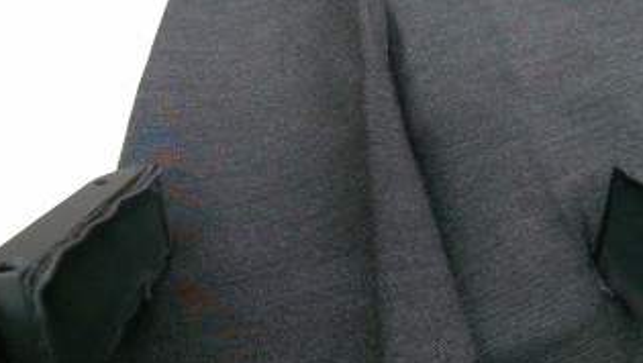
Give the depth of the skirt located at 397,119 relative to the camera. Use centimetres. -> 10.8 cm
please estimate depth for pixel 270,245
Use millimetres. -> 99 mm
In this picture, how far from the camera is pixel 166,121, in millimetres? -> 108 mm
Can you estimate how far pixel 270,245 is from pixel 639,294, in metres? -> 0.072 m
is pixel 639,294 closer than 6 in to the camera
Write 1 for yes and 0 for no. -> 1
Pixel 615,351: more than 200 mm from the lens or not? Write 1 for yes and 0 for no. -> 0
